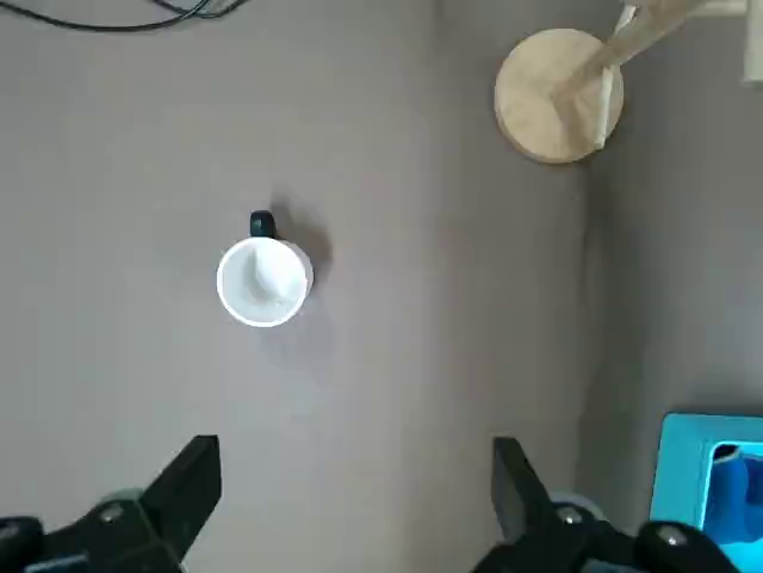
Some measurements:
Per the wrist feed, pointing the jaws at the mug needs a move up.
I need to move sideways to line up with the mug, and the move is 14.7 cm to the left.
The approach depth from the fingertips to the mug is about 42.3 cm.
